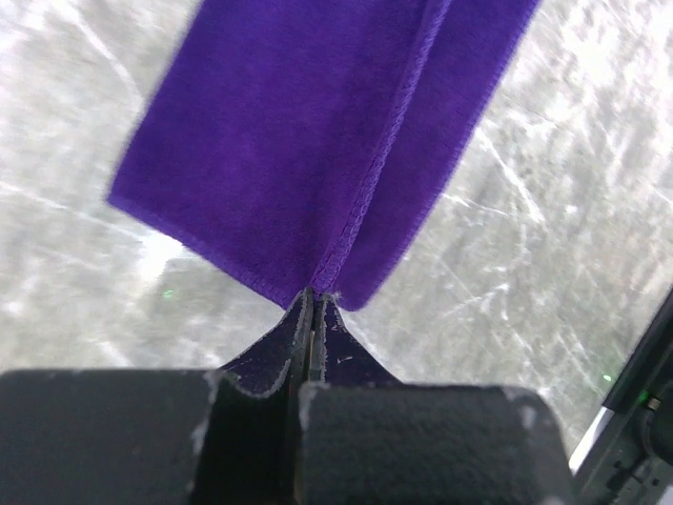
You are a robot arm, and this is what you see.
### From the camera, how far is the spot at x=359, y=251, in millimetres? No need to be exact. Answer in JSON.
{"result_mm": 231}

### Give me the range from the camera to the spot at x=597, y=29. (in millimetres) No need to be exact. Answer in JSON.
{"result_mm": 238}

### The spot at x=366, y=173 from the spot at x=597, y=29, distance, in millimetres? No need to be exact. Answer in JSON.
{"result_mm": 165}

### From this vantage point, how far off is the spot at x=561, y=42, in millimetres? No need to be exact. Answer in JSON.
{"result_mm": 235}

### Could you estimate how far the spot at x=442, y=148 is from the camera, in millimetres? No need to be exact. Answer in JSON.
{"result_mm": 230}

